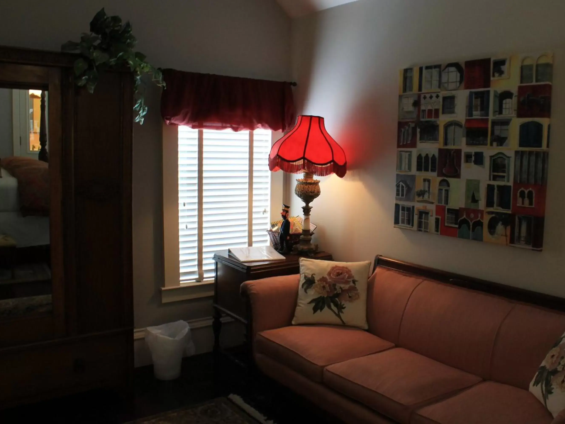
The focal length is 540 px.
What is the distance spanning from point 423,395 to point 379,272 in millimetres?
1030

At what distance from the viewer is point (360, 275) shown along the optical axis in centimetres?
312

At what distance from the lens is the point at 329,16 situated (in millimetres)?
3640

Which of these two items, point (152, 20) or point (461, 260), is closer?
point (461, 260)

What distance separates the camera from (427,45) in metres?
2.98

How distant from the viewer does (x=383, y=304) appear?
302cm

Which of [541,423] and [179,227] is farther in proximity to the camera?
[179,227]

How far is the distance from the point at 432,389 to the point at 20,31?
283 centimetres

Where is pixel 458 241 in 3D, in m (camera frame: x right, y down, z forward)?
(0.94, 0.16, 2.86)

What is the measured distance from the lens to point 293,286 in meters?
3.18

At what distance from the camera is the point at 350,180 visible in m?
3.53

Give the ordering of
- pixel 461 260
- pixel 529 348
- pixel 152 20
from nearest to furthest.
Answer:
pixel 529 348, pixel 461 260, pixel 152 20

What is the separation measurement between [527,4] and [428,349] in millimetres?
1739

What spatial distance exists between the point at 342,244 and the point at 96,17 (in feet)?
6.57

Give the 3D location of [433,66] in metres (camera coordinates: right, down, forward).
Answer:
(0.82, -0.79, 2.91)

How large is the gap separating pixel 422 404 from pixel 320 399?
569 mm

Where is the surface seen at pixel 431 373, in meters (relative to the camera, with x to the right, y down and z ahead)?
(0.68, 0.73, 2.43)

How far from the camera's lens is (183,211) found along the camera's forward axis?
3639mm

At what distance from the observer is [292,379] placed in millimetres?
2750

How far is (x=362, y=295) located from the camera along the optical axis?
10.1 feet

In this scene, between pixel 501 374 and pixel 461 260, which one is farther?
pixel 461 260

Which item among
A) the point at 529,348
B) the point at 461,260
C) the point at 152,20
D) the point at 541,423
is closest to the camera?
the point at 541,423

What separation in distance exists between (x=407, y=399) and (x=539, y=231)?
1002 mm
